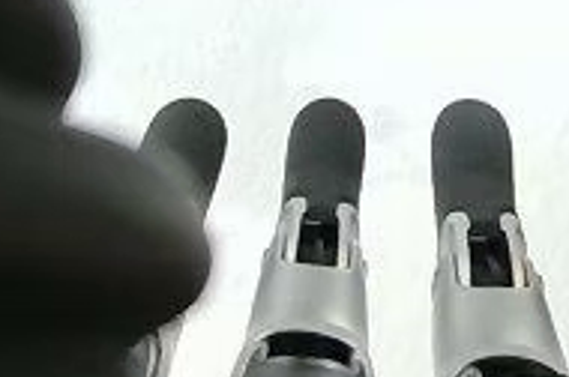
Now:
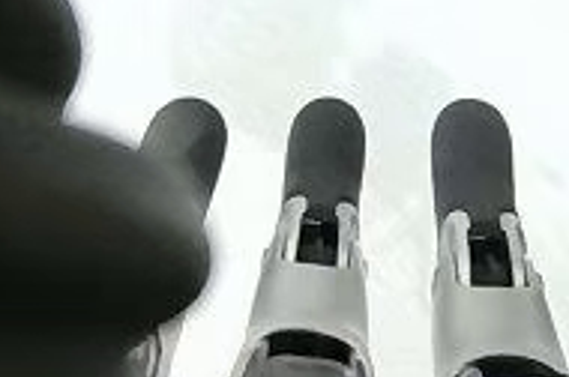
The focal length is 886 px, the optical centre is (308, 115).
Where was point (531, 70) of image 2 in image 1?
out of view
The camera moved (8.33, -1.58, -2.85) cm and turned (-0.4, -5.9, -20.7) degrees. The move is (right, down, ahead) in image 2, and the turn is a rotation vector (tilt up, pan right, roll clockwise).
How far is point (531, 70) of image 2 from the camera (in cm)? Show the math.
Same point in image 1: out of view, so can't triangulate
Depth by eye ~ 56.8 cm
